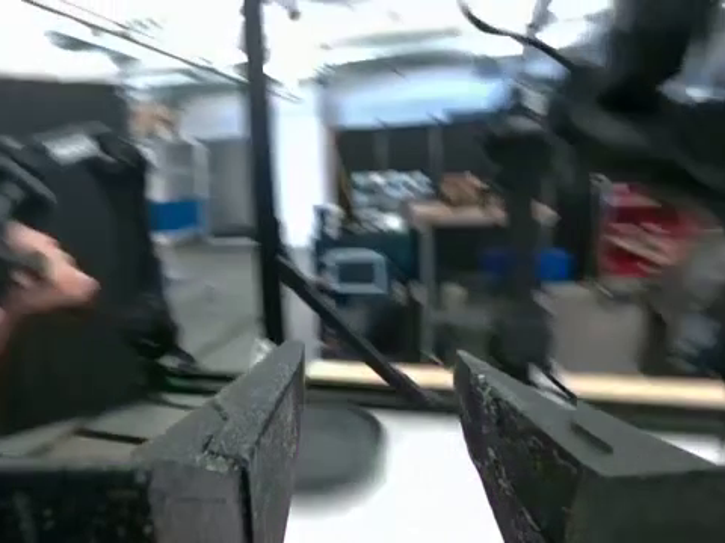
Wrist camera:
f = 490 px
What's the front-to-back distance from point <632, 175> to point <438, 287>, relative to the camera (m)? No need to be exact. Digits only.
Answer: 2.7
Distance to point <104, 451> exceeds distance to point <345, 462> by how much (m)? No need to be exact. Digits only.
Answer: 1.6
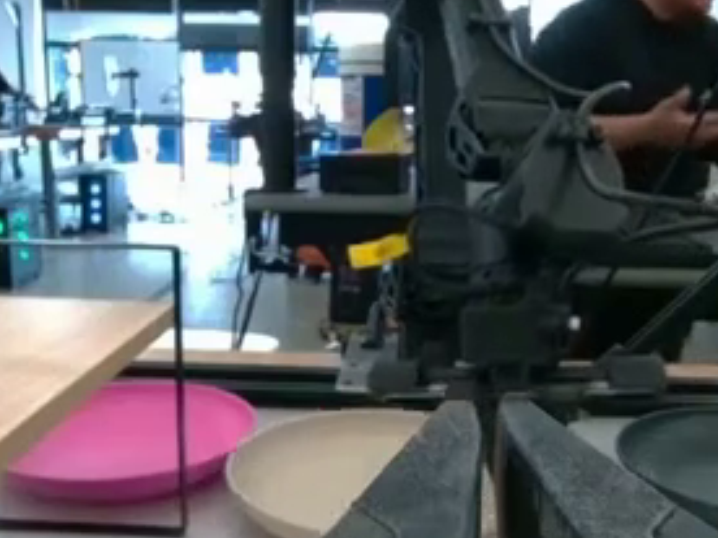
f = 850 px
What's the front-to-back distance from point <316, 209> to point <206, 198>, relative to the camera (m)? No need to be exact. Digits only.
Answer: 3.4
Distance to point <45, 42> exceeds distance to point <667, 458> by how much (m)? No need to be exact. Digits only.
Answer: 3.9
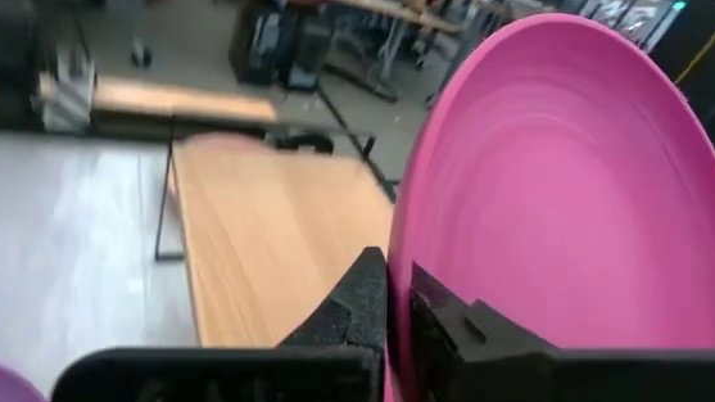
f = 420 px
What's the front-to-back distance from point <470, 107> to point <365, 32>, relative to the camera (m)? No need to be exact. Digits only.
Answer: 3.6
